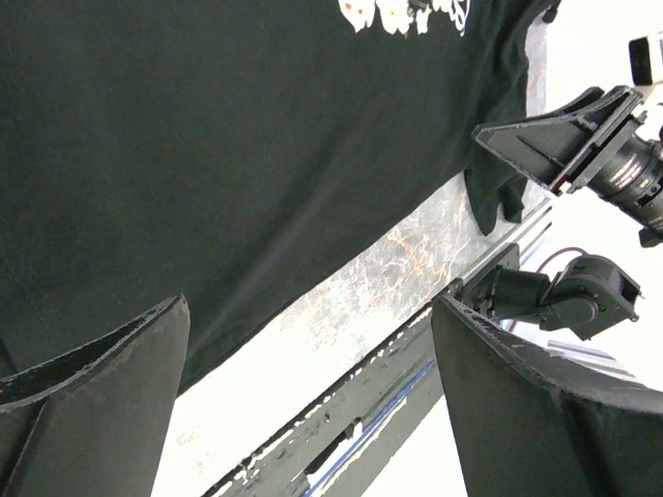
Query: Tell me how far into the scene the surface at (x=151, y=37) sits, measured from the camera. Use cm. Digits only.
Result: 19.9
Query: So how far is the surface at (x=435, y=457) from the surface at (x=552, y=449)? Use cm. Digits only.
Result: 47.7
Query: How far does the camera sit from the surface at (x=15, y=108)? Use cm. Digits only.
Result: 16.0
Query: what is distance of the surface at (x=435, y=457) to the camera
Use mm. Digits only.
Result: 501
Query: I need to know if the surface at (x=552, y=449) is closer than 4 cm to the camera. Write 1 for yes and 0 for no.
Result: 0
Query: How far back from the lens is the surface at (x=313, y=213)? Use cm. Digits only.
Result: 29.7
